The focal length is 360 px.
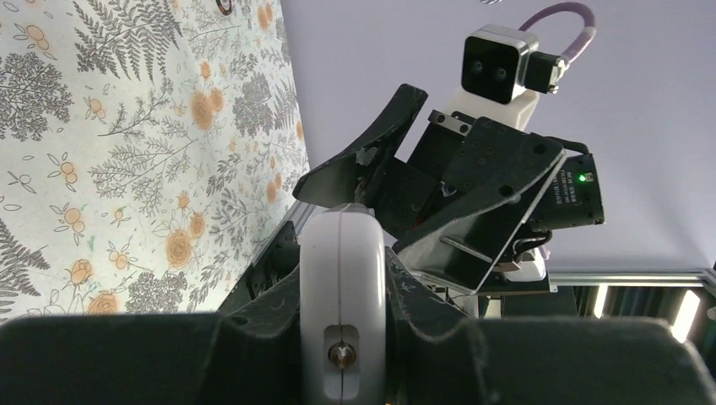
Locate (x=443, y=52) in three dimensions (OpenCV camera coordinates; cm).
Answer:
(17.1, -31.3, 73.5)

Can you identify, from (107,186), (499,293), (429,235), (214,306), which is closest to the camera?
(429,235)

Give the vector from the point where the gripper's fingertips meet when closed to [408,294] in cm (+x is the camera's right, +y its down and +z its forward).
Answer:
(1.4, 0.4, -5.7)

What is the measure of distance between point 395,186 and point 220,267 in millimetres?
310

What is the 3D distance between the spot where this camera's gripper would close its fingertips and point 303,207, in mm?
644

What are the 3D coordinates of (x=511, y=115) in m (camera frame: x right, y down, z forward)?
(0.105, -0.063, 0.250)

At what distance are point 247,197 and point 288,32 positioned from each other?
40.8 cm

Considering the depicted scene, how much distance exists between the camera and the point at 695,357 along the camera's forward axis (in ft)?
0.10

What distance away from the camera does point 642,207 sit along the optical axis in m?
0.81

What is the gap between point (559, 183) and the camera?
27.0 centimetres

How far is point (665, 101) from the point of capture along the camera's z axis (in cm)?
71.0

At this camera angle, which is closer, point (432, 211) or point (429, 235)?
point (429, 235)

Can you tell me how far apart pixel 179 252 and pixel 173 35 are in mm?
241

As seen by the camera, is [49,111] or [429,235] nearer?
[429,235]

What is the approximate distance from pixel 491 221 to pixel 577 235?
786 mm

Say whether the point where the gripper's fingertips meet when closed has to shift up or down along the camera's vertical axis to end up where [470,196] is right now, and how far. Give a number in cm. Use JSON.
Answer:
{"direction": "up", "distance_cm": 2.4}

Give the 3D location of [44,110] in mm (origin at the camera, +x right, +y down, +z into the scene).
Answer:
(-227, -69, 259)

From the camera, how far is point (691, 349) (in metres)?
0.03

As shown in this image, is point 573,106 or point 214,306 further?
point 573,106

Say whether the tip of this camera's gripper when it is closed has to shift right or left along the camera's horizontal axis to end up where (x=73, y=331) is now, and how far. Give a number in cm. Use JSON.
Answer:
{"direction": "left", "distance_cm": 2.4}

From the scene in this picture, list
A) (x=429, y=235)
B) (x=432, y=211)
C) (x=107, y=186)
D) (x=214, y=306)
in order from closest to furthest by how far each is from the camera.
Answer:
(x=429, y=235)
(x=432, y=211)
(x=107, y=186)
(x=214, y=306)

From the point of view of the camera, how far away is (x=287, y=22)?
2.469 feet

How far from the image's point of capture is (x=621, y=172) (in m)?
0.78

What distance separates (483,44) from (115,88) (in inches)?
12.20

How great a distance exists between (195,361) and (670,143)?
3.205 feet

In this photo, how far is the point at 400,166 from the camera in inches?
10.49

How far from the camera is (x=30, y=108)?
0.818ft
